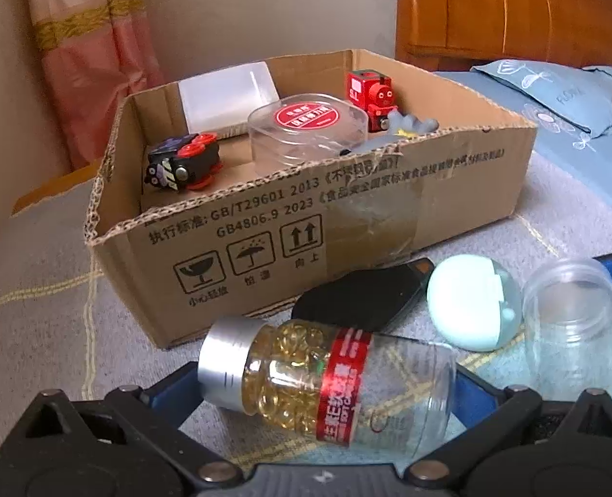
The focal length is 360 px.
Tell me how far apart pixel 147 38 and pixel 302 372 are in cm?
80.9

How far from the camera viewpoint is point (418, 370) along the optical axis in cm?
11.3

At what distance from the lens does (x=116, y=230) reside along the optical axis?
0.124 m

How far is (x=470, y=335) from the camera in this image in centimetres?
15.3

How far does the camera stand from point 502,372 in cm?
15.2

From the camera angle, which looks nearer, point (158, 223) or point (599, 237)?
point (158, 223)

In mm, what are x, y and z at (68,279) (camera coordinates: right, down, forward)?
(-169, 18, 216)

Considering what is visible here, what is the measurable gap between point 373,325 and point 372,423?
0.211 ft

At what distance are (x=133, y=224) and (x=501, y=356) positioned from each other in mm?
179

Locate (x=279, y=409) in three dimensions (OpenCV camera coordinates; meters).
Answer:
(-0.009, 0.054, 0.114)

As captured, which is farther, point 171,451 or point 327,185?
point 327,185

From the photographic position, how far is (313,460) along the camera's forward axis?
0.424 ft

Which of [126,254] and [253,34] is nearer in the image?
[126,254]

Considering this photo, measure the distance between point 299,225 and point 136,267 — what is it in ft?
0.235

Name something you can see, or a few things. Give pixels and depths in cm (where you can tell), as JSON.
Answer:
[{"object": "blue pillow", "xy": [569, 95], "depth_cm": 69.1}, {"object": "white container", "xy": [225, 95], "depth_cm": 29.7}, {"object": "clear capsule bottle", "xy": [328, 386]}, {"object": "curtain", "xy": [85, 52], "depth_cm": 49.8}, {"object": "wooden headboard", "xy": [520, 8], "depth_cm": 85.4}, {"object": "cardboard box", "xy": [376, 231], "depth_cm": 18.2}]

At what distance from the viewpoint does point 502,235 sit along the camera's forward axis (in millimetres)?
225

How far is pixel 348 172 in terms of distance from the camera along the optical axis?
15.2 centimetres

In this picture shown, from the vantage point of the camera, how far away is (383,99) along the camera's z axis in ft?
0.943
